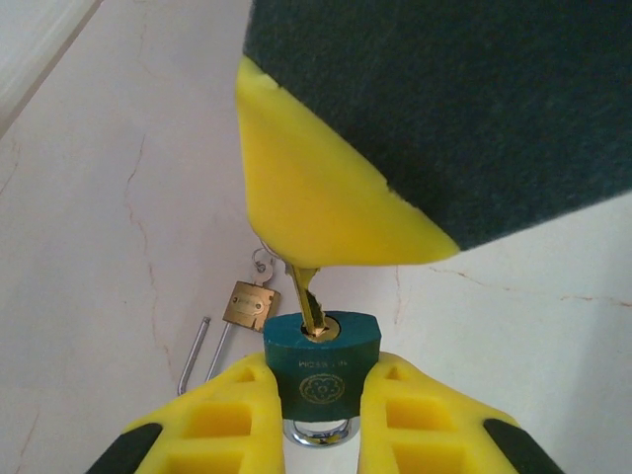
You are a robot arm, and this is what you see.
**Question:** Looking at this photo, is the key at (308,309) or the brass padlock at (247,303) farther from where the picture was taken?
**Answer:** brass padlock

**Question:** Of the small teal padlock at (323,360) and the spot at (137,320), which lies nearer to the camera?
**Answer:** small teal padlock at (323,360)

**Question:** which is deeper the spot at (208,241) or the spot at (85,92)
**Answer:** spot at (85,92)

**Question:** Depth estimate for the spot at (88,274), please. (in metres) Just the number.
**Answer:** 0.30

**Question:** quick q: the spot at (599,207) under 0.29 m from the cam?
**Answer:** Yes

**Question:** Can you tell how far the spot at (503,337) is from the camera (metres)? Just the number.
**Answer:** 0.19

